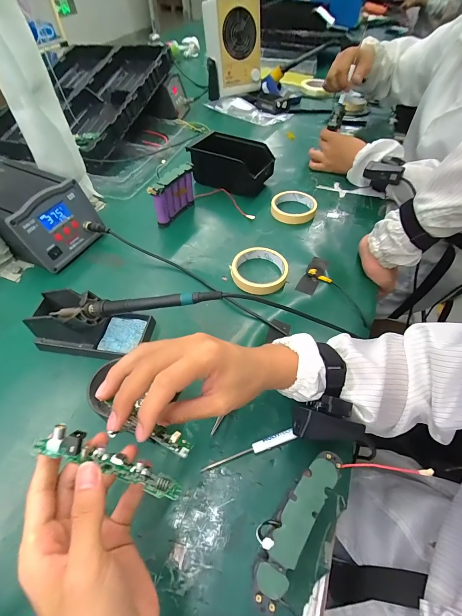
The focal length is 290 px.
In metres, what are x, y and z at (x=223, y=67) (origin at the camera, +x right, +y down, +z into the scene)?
(-0.023, -0.733, 0.898)

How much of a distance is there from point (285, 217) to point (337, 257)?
0.435 feet

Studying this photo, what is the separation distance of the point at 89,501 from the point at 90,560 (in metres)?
0.032

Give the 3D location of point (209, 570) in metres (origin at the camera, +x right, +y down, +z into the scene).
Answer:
(-0.020, 0.243, 0.273)

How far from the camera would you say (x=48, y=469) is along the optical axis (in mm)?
226

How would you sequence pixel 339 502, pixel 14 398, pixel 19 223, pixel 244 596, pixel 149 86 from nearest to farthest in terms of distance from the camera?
pixel 244 596
pixel 339 502
pixel 14 398
pixel 19 223
pixel 149 86

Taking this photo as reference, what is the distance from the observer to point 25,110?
470 mm

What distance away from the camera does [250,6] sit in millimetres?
850

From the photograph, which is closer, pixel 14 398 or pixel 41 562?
pixel 41 562

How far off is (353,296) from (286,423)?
0.226 metres

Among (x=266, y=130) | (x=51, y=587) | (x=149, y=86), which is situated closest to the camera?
(x=51, y=587)

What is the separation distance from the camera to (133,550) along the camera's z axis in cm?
22.3

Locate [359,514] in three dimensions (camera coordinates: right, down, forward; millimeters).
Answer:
(182, 292, 417)

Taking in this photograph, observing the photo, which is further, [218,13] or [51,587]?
[218,13]

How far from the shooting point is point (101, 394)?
0.756ft

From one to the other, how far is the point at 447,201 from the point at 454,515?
37.7 centimetres

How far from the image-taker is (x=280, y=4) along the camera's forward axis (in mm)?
1883

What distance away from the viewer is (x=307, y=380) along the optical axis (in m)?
0.290

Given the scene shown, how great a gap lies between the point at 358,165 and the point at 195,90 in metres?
0.808

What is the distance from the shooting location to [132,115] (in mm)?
735

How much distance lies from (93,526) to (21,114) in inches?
23.19

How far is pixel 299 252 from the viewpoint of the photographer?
20.56 inches

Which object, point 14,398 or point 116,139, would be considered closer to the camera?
point 14,398
